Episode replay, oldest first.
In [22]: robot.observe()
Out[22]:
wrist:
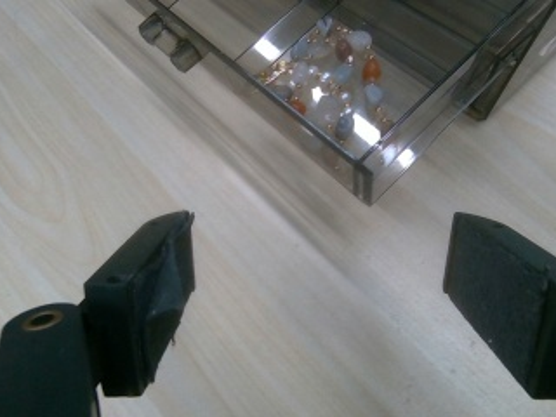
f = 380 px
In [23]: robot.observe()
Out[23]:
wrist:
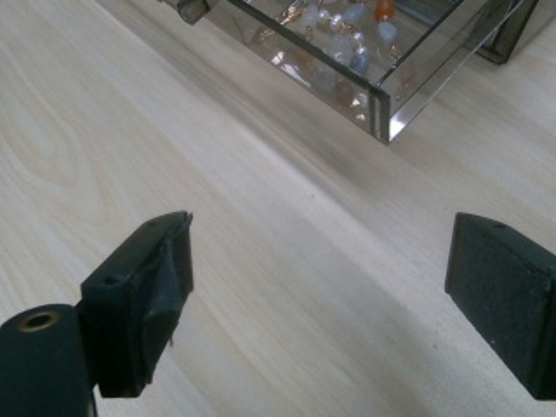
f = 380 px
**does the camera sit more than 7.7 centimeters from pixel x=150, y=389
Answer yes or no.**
Yes.

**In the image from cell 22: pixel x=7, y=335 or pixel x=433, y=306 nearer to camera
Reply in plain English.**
Pixel x=7, y=335 is nearer.

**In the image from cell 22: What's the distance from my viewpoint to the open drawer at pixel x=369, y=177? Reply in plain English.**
It's 12.3 centimeters away.

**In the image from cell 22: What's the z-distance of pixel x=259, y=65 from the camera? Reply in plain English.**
It's about 20.0 centimeters away.

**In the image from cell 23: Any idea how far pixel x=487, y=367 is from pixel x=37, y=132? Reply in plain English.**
About 23.3 centimeters apart.

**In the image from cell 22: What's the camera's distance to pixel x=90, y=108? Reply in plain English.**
Close to 21.2 centimeters.

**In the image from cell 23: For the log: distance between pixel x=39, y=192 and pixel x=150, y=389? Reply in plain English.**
Straight line: 11.1 centimeters.

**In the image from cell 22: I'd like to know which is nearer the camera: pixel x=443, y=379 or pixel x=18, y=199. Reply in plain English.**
The nearer one is pixel x=443, y=379.

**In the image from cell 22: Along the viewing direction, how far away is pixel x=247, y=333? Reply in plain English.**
Depth: 15.5 centimeters.

